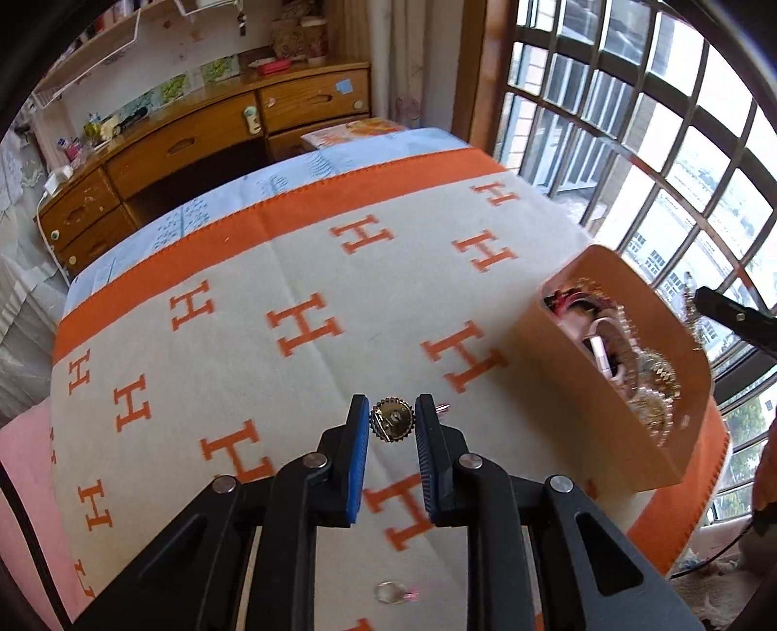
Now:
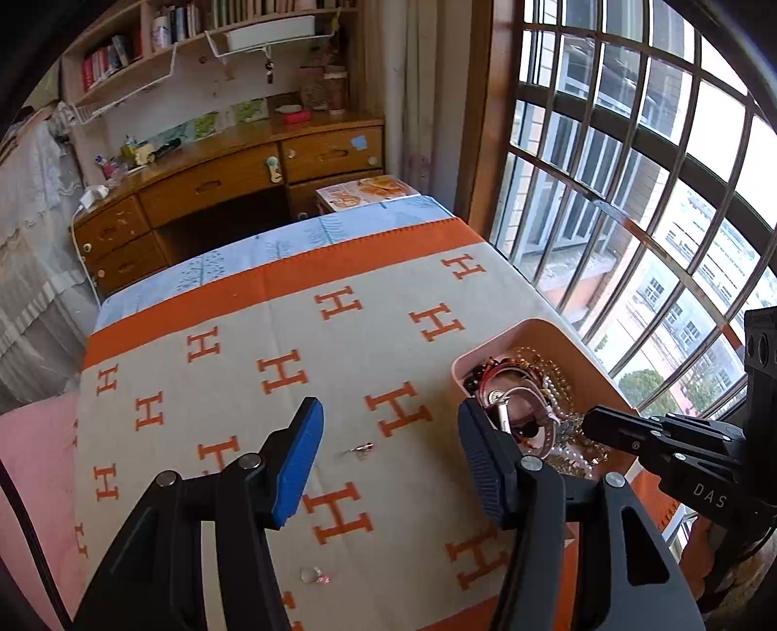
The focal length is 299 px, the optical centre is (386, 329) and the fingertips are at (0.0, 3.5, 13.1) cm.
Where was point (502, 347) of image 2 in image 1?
[566, 276]
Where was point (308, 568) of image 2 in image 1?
[387, 584]
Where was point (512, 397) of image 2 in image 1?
[595, 330]
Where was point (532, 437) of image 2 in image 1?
[613, 377]
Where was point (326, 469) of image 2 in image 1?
[388, 449]
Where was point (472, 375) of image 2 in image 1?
[547, 308]
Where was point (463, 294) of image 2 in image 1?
[505, 221]
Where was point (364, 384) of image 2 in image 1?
[417, 328]
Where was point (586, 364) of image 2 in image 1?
[650, 294]
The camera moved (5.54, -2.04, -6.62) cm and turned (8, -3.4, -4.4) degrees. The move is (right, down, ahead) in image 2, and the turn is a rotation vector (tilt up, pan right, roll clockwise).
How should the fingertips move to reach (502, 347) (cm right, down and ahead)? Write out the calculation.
Same point in image 1: (566, 276)
Lens distortion: too large to triangulate
Estimated depth ≈ 28.0 cm
Right of the camera ≈ 11.5 cm
Down from the camera ≈ 1.7 cm
From the fingertips = (right, down, depth) - fingertips = (11.5, 1.7, 28.0) - (0.0, 3.5, 13.1) = (11.5, -1.8, 14.9) cm
Between the fingers? no
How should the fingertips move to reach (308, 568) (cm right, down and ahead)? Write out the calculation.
Same point in image 1: (387, 584)
Lens distortion: large, but it mostly cancels out here
With the camera's turn undone = (387, 584) rotated by (-8, 3.4, 4.4) degrees = (382, 666)
Disparity in y = 666 - 568 = 98 px
Pixels from centre = 666 - 329 = 337 px
Depth = (focal length · move down - pixels from centre · move ahead) / disparity = (299 · (-2.04) - 337 · (-6.62)) / 98 = (-609.96 - (-2230.94)) / 98 = 1620.98 / 98 = 16.5 cm
Right of the camera ≈ -5.8 cm
Down from the camera ≈ 17.9 cm
From the fingertips = (right, down, depth) - fingertips = (-5.8, 17.9, 16.5) - (0.0, 3.5, 13.1) = (-5.8, 14.4, 3.4) cm
Between the fingers? no
